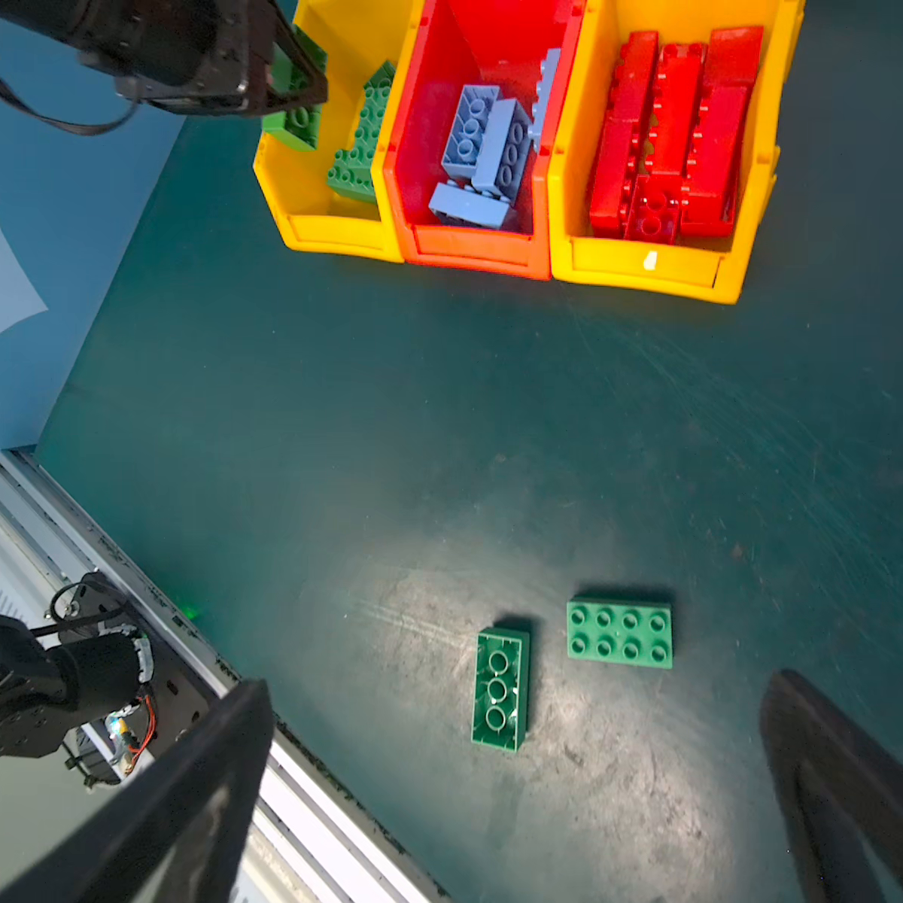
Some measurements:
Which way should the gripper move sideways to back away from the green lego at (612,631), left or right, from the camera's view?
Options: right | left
left
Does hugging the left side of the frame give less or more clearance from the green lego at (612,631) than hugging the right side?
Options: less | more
more
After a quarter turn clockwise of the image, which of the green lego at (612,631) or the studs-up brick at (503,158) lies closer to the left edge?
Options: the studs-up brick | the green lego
the green lego
